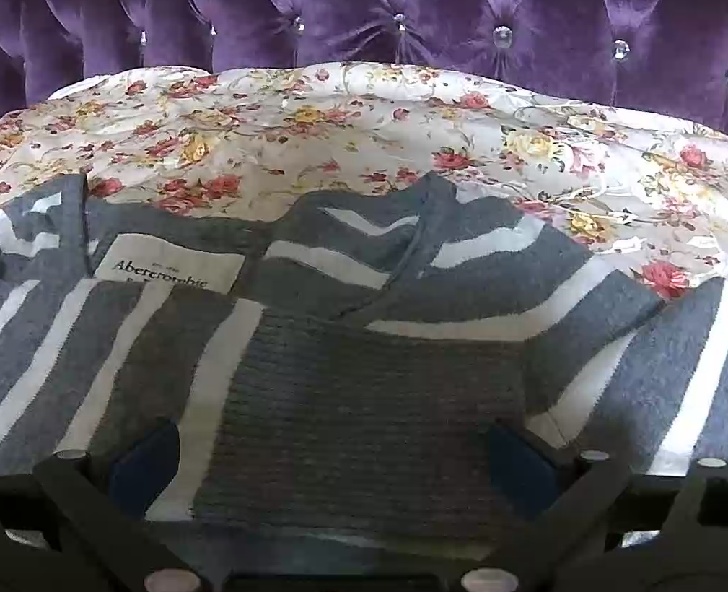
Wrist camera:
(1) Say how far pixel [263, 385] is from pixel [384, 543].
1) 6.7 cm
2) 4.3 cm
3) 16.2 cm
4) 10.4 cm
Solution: 1)
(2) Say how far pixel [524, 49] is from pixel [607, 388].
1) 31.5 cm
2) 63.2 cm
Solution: 1)
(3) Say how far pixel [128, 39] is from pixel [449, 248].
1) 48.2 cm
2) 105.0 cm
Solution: 1)
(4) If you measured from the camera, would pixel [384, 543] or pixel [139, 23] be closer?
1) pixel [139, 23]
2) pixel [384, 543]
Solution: 2)
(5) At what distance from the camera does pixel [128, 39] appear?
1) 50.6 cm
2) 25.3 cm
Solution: 1)
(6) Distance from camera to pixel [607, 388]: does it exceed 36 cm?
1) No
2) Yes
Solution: 1)
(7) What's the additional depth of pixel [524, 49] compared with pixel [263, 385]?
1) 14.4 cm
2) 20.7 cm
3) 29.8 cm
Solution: 2)
